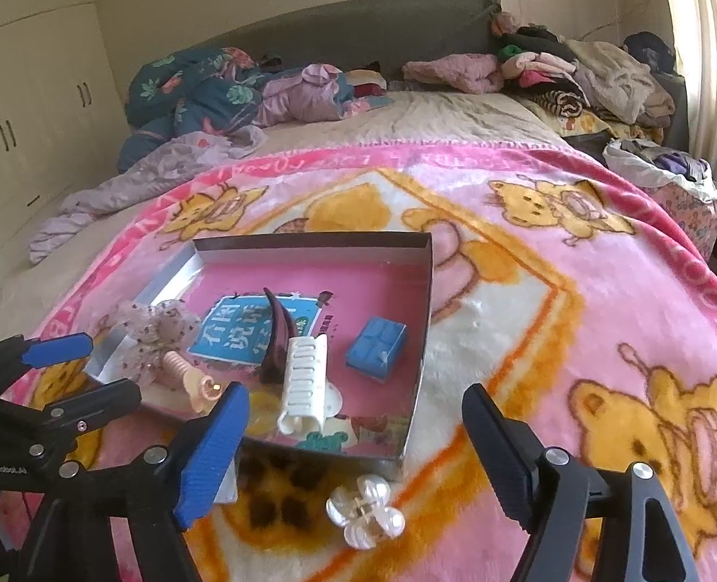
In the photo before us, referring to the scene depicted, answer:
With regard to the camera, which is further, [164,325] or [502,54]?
[502,54]

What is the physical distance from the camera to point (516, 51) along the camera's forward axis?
1.150 metres

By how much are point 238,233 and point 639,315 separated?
1.684 feet

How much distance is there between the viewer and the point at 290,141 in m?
0.937

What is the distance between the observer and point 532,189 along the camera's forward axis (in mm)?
460

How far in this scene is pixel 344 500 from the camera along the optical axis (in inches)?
6.30

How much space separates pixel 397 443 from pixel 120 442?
9.45 inches

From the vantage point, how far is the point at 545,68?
3.441 ft

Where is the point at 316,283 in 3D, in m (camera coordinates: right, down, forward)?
(-0.043, -0.007, 0.341)

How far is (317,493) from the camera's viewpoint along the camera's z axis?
0.183 metres

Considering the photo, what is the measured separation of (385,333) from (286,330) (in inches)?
3.17

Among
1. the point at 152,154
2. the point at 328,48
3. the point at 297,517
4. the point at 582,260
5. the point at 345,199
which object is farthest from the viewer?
the point at 328,48

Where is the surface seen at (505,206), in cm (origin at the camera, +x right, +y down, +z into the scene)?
(20.3, -11.8, 42.0)

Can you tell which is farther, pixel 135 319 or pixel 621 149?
pixel 621 149

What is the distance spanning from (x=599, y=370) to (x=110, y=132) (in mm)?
3177

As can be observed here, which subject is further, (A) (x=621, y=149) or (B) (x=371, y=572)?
(A) (x=621, y=149)

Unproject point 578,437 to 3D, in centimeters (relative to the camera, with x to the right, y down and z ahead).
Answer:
(14.9, 9.7, 17.2)

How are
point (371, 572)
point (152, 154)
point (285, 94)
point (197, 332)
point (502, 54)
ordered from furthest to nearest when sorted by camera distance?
point (502, 54), point (285, 94), point (152, 154), point (197, 332), point (371, 572)

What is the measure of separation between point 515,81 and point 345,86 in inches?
32.96

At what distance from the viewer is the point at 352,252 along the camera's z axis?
0.352 m

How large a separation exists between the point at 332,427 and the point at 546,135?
87.8 centimetres

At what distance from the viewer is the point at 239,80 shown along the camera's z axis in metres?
1.114

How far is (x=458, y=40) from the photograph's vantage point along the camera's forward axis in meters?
1.404
